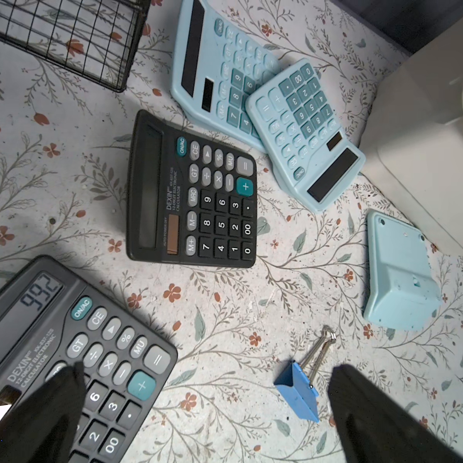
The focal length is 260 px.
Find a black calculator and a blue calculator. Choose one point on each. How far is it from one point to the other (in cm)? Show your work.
Black calculator: pixel (192, 213), depth ~ 24.2 cm
Blue calculator: pixel (318, 161), depth ~ 31.0 cm
Gap in the image plane ~ 16.0 cm
Depth gap = 31.0 - 24.2 = 6.8 cm
Distance = sqrt(gap in the image plane**2 + depth gap**2) = sqrt(16.0**2 + 6.8**2) = 17.4 cm
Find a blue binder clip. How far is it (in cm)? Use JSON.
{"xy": [292, 383], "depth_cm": 27.0}
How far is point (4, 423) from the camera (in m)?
0.067
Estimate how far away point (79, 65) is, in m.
0.239
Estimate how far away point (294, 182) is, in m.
0.292
